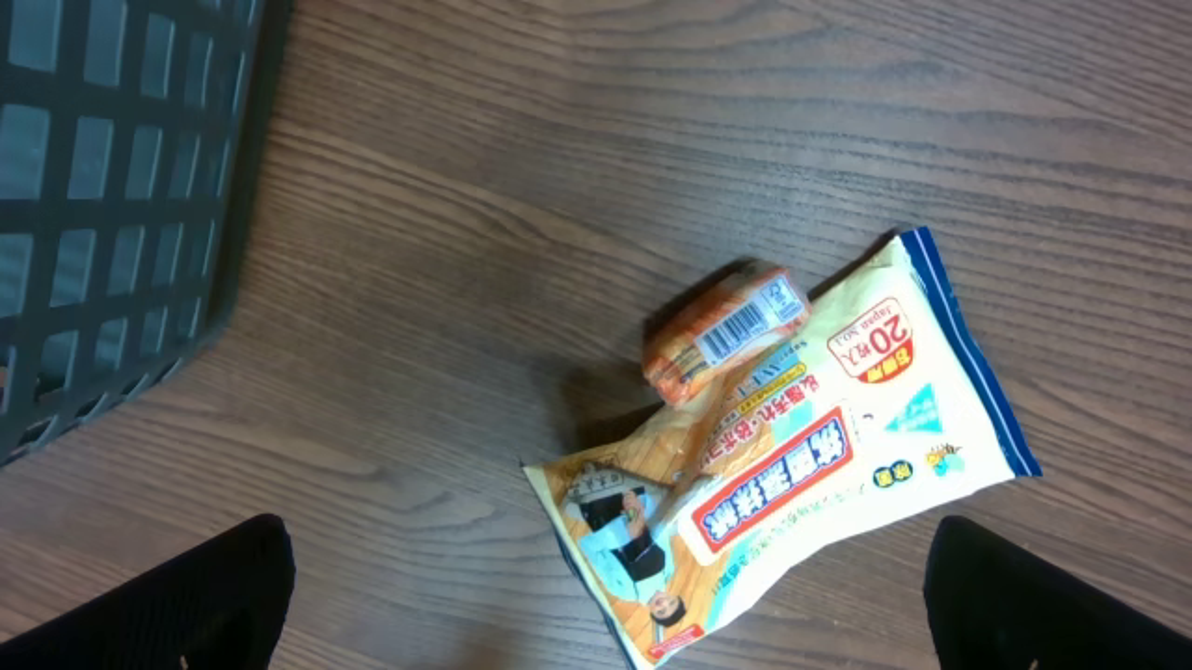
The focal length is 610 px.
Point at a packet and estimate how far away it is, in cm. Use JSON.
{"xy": [853, 428], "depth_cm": 28.3}
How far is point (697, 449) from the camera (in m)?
0.277
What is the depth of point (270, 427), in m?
0.334
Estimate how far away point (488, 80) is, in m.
0.291
